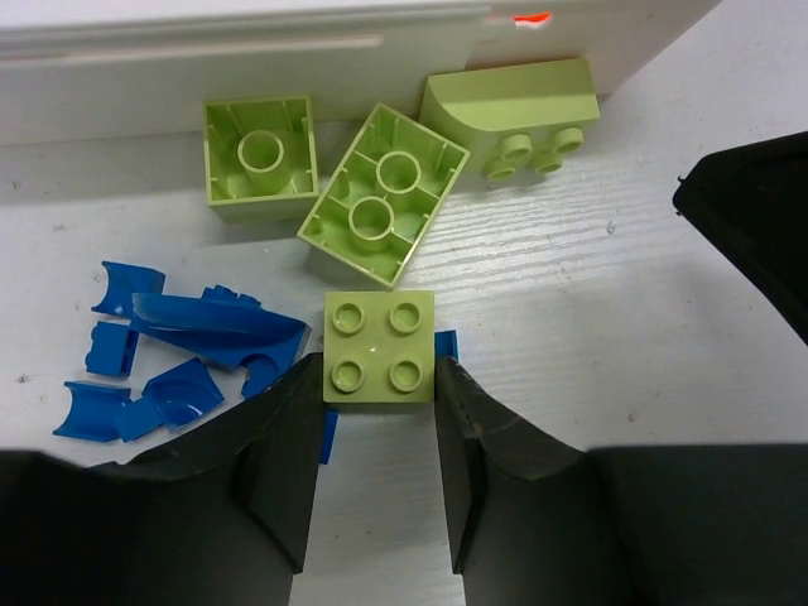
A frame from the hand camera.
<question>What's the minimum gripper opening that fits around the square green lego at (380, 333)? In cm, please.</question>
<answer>3.1 centimetres.</answer>
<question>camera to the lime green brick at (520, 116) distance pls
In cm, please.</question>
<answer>14.0 centimetres.</answer>
